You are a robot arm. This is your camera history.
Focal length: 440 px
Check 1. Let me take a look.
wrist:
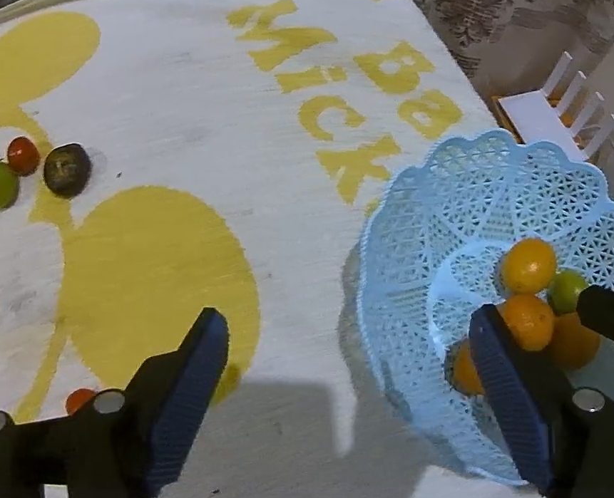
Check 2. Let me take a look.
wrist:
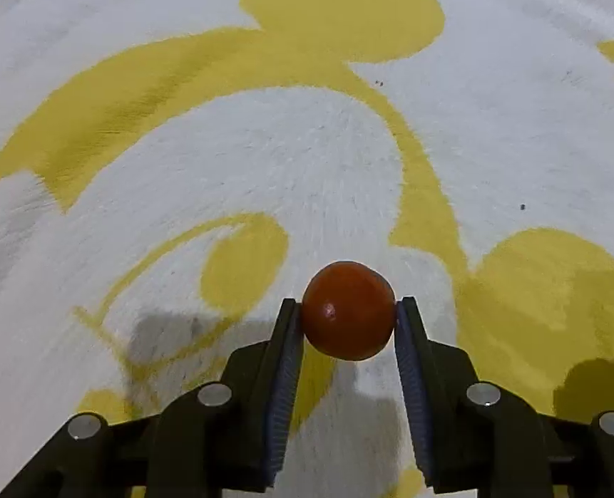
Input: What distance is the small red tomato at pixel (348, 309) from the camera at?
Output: ~4.6 inches.
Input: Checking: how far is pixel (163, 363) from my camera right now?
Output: ~8.1 inches.
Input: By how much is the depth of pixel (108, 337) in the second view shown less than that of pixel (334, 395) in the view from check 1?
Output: 1.6 inches.
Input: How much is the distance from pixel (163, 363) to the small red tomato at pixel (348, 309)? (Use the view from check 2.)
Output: ~5.1 inches.
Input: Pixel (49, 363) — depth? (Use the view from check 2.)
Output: ~7.9 inches.
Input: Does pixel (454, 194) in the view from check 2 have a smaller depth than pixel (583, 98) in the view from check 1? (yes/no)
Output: Yes.
